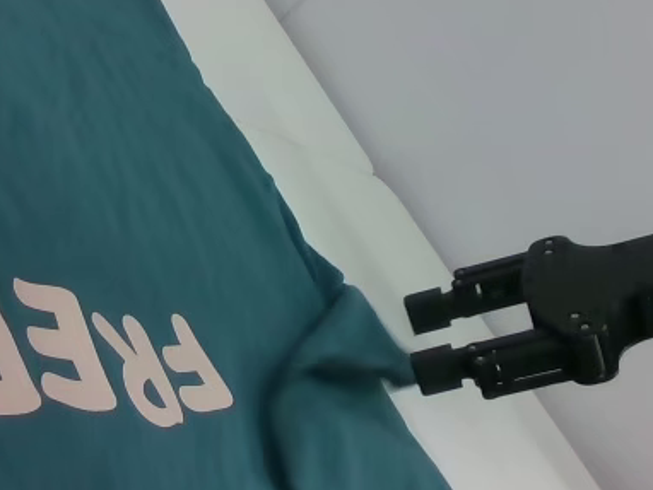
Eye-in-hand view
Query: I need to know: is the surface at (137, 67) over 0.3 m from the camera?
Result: yes
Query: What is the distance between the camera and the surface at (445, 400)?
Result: around 0.655 m
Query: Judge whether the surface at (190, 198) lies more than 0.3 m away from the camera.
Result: yes
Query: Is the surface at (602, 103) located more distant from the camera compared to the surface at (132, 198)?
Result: yes
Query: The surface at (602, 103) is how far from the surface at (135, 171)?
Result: around 0.458 m
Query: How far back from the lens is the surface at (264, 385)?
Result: around 0.465 m
